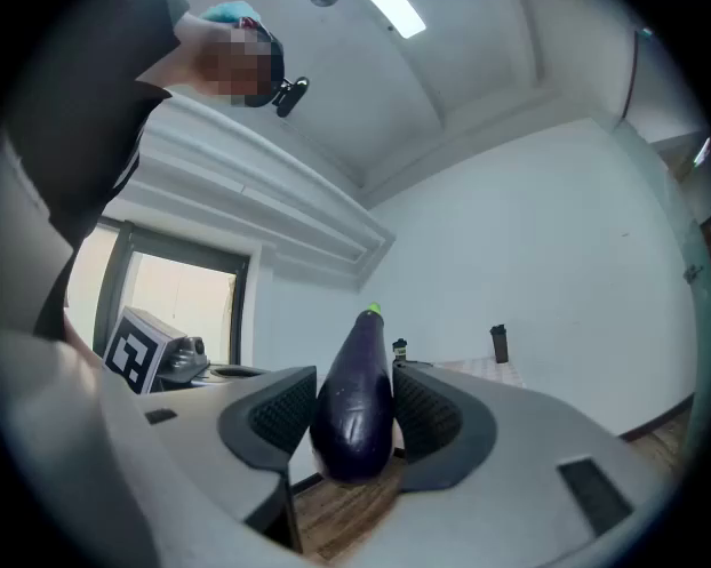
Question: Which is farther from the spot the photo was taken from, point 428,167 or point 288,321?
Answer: Point 428,167.

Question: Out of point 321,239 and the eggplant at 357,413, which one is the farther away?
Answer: Point 321,239.

